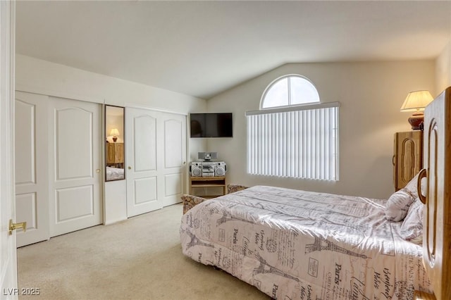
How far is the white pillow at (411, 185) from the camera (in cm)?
189.2
